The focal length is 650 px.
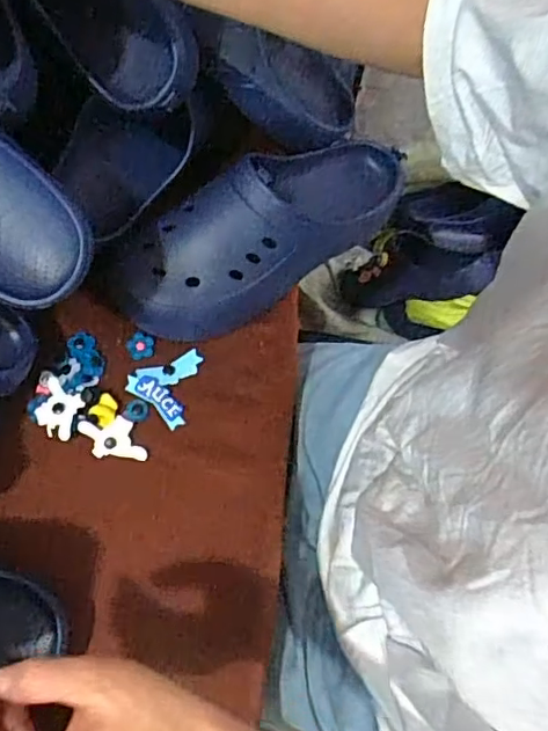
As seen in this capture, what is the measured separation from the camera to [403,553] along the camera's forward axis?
38.7 centimetres

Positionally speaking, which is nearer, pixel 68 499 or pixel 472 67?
pixel 472 67

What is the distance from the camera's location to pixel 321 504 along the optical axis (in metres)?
0.664

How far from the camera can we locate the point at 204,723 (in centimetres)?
33.7

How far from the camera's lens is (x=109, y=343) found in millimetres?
598

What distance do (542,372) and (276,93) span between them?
15.06 inches

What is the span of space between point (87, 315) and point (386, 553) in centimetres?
35.5

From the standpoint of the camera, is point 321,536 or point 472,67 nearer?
point 472,67

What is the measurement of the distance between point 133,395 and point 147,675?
0.288 metres

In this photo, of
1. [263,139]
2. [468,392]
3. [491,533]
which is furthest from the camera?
[263,139]

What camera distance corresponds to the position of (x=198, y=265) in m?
0.566

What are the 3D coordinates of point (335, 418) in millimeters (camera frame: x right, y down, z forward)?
(57, 53, 681)

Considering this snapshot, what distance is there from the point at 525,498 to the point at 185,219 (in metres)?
0.377

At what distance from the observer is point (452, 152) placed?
48.8 cm

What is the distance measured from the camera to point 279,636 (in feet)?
2.024

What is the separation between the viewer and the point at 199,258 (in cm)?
56.5

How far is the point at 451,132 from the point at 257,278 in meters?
0.191

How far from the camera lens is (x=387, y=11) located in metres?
0.430

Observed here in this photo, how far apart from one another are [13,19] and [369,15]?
0.257 metres

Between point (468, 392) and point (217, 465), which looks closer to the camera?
point (468, 392)

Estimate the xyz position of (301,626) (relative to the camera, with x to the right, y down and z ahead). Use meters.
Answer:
(0.021, 0.241, 0.625)

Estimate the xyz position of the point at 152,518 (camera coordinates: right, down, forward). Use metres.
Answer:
(-0.107, 0.130, 0.555)

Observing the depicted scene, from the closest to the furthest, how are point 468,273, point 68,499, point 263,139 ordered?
point 68,499 < point 263,139 < point 468,273
